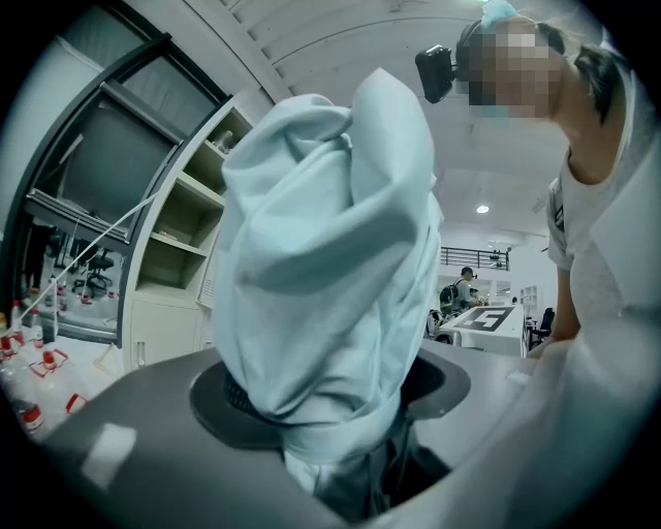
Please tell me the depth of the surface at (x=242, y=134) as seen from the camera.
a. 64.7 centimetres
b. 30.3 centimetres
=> a. 64.7 centimetres
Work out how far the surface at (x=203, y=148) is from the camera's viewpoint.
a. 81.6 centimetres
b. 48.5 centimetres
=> b. 48.5 centimetres
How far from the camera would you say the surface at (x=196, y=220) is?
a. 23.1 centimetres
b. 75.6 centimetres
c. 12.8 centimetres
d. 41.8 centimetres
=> b. 75.6 centimetres
